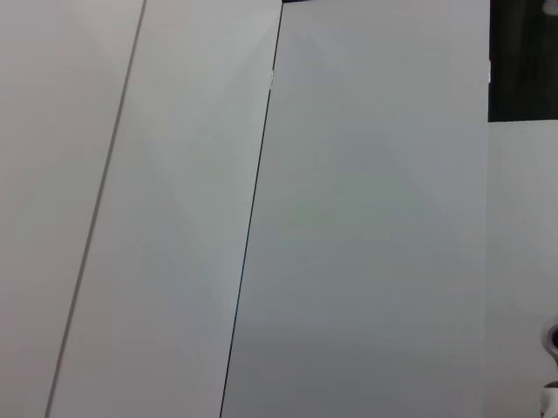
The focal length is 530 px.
Operator: What's the camera's distance to the spot at pixel (218, 300), in centimetres? Leave out the unit.
Robot: 78
Operator: What's the distance from my viewpoint to the spot at pixel (323, 328), in centimetres? Leave out the unit.
Robot: 80
Operator: Checking: how far is the spot at pixel (415, 396) from my camera right now, in centimetres? Leave out the unit.
Robot: 74
